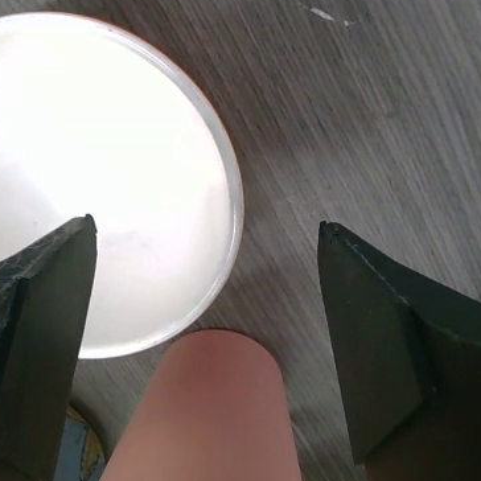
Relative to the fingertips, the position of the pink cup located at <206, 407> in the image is lower.
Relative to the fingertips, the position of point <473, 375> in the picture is lower.
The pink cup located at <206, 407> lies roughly 0.082 metres from the fingertips.
